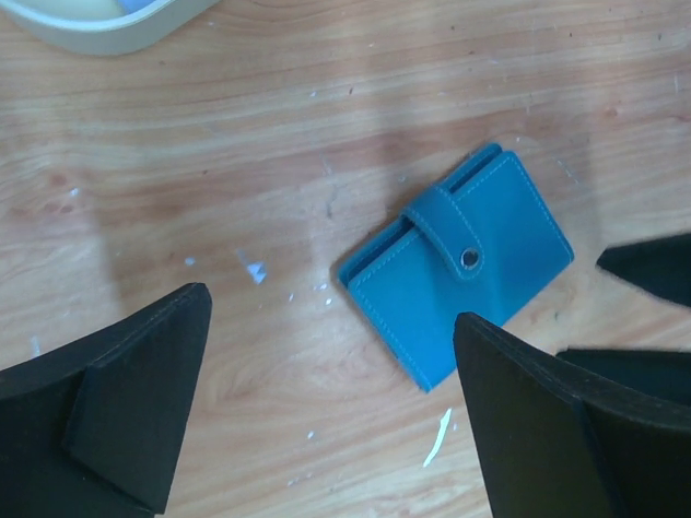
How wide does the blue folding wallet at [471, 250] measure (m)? 0.103 m
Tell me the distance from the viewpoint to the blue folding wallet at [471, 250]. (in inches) 8.5 in
